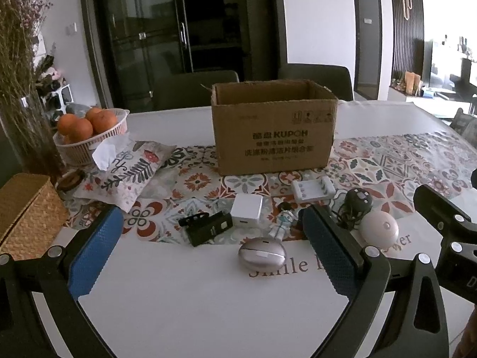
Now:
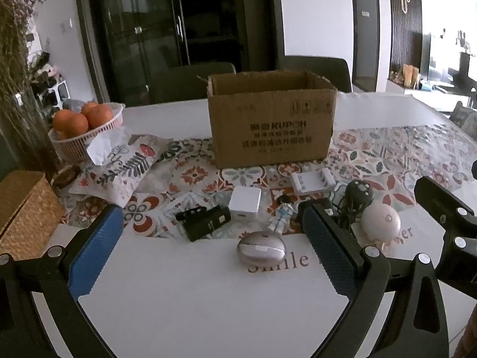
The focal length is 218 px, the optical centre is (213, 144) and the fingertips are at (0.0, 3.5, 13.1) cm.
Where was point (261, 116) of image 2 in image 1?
[263, 125]
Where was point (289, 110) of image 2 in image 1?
[291, 119]
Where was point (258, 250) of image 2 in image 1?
[259, 256]
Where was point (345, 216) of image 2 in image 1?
[344, 224]
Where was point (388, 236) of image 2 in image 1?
[386, 243]
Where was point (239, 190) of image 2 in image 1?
[241, 197]
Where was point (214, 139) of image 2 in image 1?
[217, 147]
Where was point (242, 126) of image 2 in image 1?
[245, 135]
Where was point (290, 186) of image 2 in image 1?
[291, 194]
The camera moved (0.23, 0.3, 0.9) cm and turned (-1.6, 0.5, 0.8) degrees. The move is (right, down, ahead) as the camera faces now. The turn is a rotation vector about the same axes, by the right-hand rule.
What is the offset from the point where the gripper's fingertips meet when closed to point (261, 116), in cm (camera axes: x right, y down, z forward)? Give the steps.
Match in image 1: (263, 125)
Lens distortion: small
Corrected for the turn = (263, 125) rotated by (1.6, -0.5, -0.8) degrees = (261, 118)
Parallax in y = 118 - 116 = 2 px, too small to triangulate
Depth by eye: about 35.2 cm
Right of the camera: about 8.0 cm
Down from the camera: about -4.6 cm
Offset = (right, down, depth) - fingertips = (8.0, -4.6, 35.2) - (0.0, 3.5, 13.1) = (8.0, -8.1, 22.1) cm
Between the fingers? no
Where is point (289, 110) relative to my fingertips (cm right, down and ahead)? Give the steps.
Match in image 1: (291, 119)
Lens distortion: small
Corrected for the turn = (291, 119) rotated by (1.6, -0.5, -0.8) degrees = (289, 112)
Parallax in y = 112 - 110 = 2 px, too small to triangulate
Depth by eye: about 34.2 cm
Right of the camera: about 12.6 cm
Down from the camera: about -5.6 cm
Offset = (right, down, depth) - fingertips = (12.6, -5.6, 34.2) - (0.0, 3.5, 13.1) = (12.6, -9.1, 21.1) cm
Between the fingers? no
